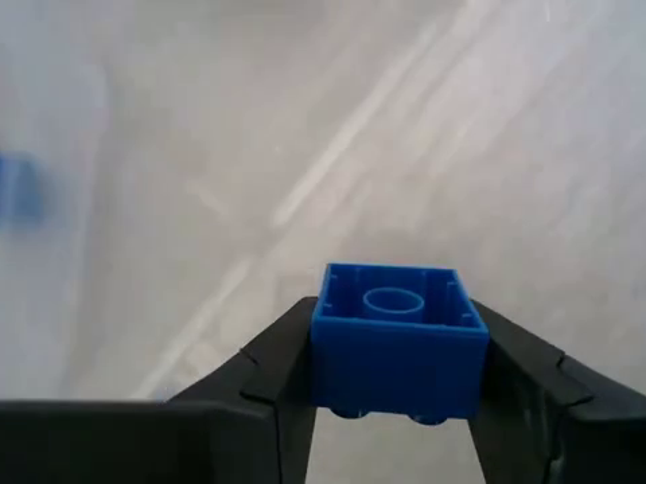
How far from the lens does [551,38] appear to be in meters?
0.192

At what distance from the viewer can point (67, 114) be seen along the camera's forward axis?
0.706 feet

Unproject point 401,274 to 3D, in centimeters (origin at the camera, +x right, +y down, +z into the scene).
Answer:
(1.9, 0.8, 10.2)

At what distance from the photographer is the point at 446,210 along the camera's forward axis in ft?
0.641

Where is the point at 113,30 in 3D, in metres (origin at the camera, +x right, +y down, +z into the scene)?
(-0.102, -0.104, 0.214)

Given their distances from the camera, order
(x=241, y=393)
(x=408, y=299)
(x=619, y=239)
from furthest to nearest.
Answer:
(x=619, y=239), (x=408, y=299), (x=241, y=393)

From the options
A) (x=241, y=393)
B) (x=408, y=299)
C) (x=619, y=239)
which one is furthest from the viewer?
(x=619, y=239)

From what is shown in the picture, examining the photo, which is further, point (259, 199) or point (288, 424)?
point (259, 199)

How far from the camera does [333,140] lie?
201 mm

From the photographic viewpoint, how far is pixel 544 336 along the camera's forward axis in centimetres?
18.9

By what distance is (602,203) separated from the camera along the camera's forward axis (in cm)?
18.8

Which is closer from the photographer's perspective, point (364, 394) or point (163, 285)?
point (364, 394)

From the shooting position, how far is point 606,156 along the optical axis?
18.9 centimetres

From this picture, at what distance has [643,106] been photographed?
18.7cm

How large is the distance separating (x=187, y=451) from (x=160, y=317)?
0.182 meters

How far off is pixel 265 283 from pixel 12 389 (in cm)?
13.6

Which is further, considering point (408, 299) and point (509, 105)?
point (509, 105)

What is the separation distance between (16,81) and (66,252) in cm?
9.0

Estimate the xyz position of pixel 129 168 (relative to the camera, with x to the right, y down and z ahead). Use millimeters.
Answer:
(-93, -35, 211)

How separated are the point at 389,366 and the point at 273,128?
5.95 inches

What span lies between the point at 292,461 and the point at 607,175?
18.6cm

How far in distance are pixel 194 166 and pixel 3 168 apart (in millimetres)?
98

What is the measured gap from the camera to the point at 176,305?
20.7 centimetres
